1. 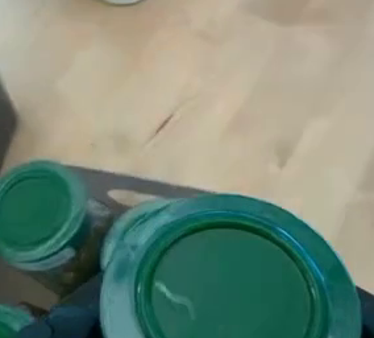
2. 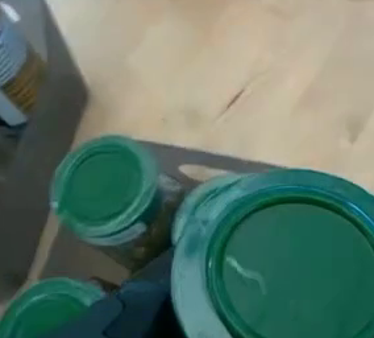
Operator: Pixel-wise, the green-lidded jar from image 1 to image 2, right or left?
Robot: Right.
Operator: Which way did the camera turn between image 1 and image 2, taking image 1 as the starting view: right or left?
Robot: Left.
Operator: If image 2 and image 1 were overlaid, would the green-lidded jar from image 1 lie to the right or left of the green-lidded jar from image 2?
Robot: Left.
